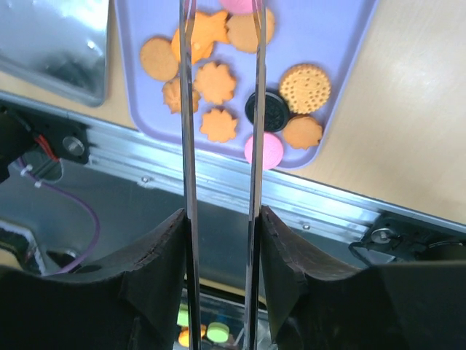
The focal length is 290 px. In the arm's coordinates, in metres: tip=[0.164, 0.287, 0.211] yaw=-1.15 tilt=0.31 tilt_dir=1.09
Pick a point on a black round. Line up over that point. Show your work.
Black round: at (277, 111)
Where the gripper would land: (263, 91)
Error right in the picture: about 0.017 m
Error up in the picture: about -0.012 m
Picture right, in the arm's axes = (cos(yaw), sin(yaw)) = (cos(-1.15), sin(-1.15)) = (0.408, -0.913)
Picture up, in the arm's axes = (-sin(yaw), cos(yaw)) = (0.913, 0.408)
Move = error right * picture right + error up * picture up = 0.017 * (0.408, -0.913) + (-0.012) * (0.913, 0.408) = (-0.004, -0.020) m
New position = tip + move = (0.164, 0.287) + (-0.004, -0.020) = (0.160, 0.267) m
Length of the move = sqrt((-0.004)^2 + (-0.020)^2) = 0.02040 m
Lined up to begin with (within 0.02 m)? 0.02040 >= 0.02, so no
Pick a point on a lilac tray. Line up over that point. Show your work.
Lilac tray: at (321, 33)
Where the gripper would land: (263, 91)
Error right in the picture: about 0.049 m
Error up in the picture: about 0.057 m
Picture right, in the arm's axes = (cos(yaw), sin(yaw)) = (cos(-1.15), sin(-1.15)) = (0.408, -0.913)
Picture up, in the arm's axes = (-sin(yaw), cos(yaw)) = (0.913, 0.408)
Move = error right * picture right + error up * picture up = 0.049 * (0.408, -0.913) + 0.057 * (0.913, 0.408) = (0.072, -0.021) m
New position = tip + move = (0.164, 0.287) + (0.072, -0.021) = (0.236, 0.266) m
Length of the move = sqrt(0.072^2 + (-0.021)^2) = 0.075 m
Lined up to begin with (within 0.02 m)? 0.075 >= 0.02, so no
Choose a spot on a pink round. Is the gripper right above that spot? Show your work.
Pink round: at (274, 151)
Where the gripper would land: (263, 91)
Error right in the picture: about 0.016 m
Error up in the picture: about -0.064 m
Picture right, in the arm's axes = (cos(yaw), sin(yaw)) = (cos(-1.15), sin(-1.15)) = (0.408, -0.913)
Picture up, in the arm's axes = (-sin(yaw), cos(yaw)) = (0.913, 0.408)
Move = error right * picture right + error up * picture up = 0.016 * (0.408, -0.913) + (-0.064) * (0.913, 0.408) = (-0.052, -0.041) m
New position = tip + move = (0.164, 0.287) + (-0.052, -0.041) = (0.112, 0.246) m
Length of the move = sqrt((-0.052)^2 + (-0.041)^2) = 0.066 m
Lined up (within 0.02 m)? 0.066 >= 0.02, so no
